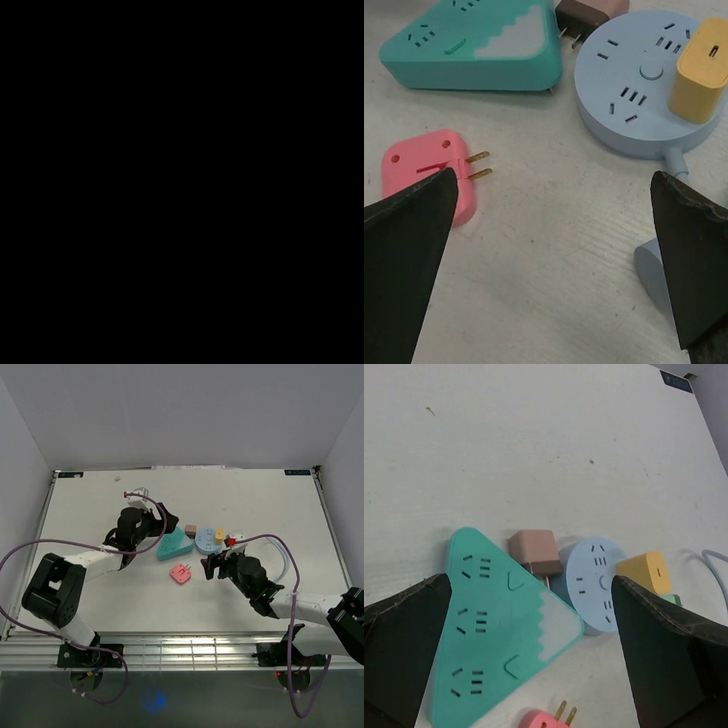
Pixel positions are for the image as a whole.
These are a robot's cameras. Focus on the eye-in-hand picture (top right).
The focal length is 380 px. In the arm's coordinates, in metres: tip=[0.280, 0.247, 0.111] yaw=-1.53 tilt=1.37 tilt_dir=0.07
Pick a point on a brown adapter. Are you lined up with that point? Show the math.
Brown adapter: at (592, 3)
Spot straight below the gripper: (578, 235)
Offset right in the image ≈ 0.015 m
Offset up in the image ≈ 0.159 m
Image right, in the arm's axes = (cos(yaw), sin(yaw)) = (cos(-1.53), sin(-1.53)) = (0.041, -0.999)
Image up, in the arm's axes = (-sin(yaw), cos(yaw)) = (0.999, 0.041)
Move = offset right × image right + offset up × image up = 0.015 × (0.041, -0.999) + 0.159 × (0.999, 0.041) = (0.159, -0.008) m
Goal = tip + move = (0.280, 0.247) + (0.159, -0.008) = (0.439, 0.239) m
Distance to move = √(0.159² + (-0.008)²) = 0.159 m
Lined up (within 0.02 m)? 0.159 ≥ 0.02, so no
